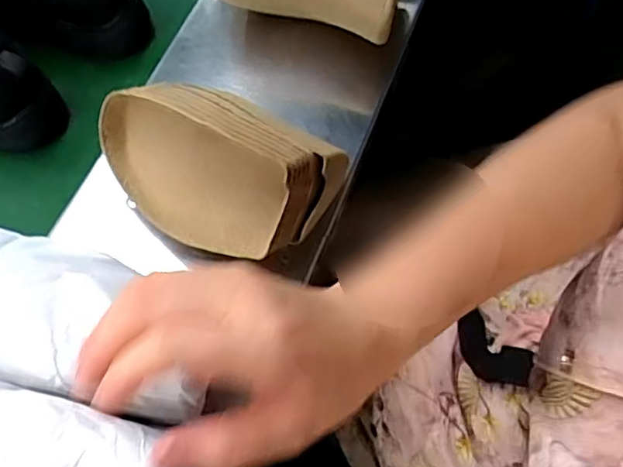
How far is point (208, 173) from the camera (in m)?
0.452
